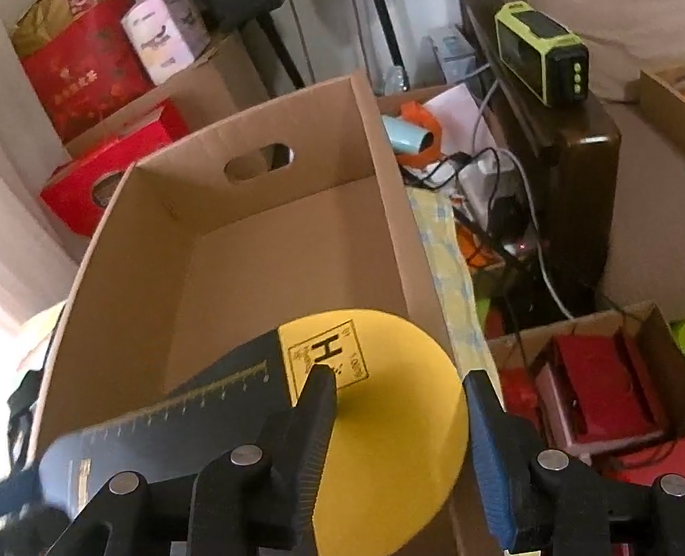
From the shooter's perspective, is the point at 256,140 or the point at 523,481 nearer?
the point at 523,481

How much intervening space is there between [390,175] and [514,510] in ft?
0.590

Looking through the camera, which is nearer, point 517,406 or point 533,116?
point 533,116

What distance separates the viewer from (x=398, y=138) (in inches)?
26.09

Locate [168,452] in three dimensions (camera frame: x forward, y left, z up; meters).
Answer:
(0.146, 0.070, -0.068)

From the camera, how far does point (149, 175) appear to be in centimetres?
37.0

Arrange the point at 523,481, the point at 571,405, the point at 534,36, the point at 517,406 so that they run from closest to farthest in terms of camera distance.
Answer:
the point at 523,481 < the point at 534,36 < the point at 571,405 < the point at 517,406

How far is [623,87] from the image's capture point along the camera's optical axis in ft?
1.913

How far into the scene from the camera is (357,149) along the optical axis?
376mm

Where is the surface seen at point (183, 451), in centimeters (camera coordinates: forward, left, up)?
(14.3, 6.2, -6.6)

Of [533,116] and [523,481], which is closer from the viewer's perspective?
[523,481]

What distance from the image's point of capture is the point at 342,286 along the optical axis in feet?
1.061

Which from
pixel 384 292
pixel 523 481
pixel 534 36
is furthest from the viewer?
pixel 534 36

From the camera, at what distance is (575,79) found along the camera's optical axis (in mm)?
370

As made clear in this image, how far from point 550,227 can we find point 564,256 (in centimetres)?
4.5

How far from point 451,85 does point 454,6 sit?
0.370 meters

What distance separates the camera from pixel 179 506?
70mm

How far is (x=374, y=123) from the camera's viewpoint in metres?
0.254

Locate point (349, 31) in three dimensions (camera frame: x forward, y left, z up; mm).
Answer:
(927, -2, 618)

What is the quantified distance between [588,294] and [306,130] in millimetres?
416

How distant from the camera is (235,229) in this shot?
1.373 feet

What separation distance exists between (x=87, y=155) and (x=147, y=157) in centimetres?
43.3

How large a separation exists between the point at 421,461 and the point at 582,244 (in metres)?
0.441
